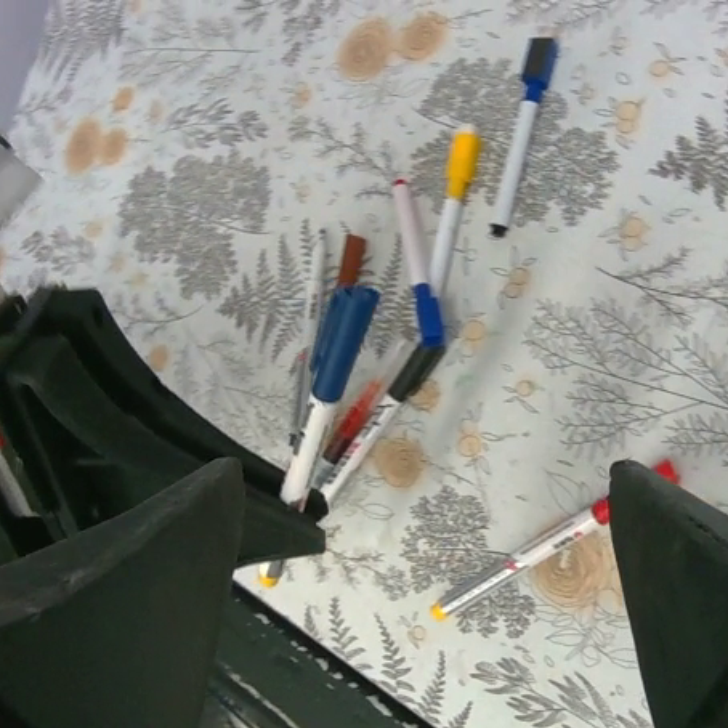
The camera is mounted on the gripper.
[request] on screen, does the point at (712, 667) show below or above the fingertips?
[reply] below
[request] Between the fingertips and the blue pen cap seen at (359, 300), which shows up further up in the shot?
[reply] the blue pen cap seen at (359, 300)
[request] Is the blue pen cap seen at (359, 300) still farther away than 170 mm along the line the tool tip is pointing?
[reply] nope
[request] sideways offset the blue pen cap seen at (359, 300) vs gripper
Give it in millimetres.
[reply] 21 mm left
